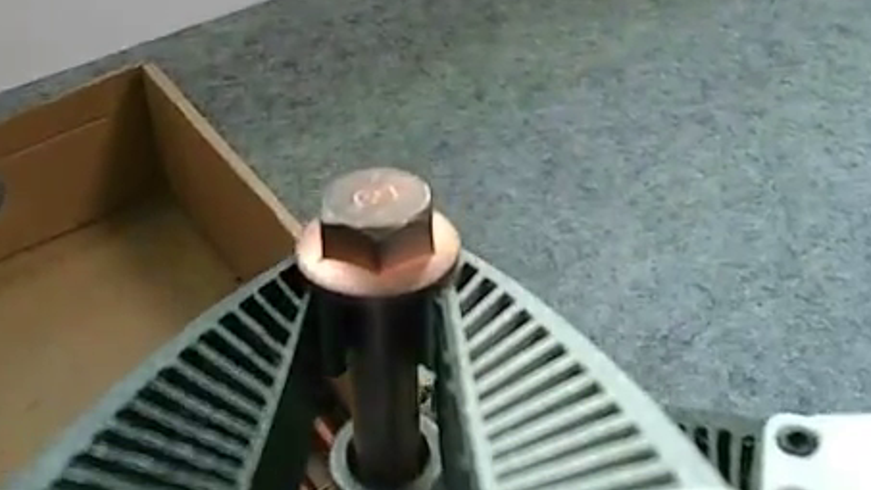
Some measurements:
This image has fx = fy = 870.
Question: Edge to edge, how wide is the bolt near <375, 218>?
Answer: about 0.6 in

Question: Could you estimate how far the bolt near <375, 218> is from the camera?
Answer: about 4.5 in

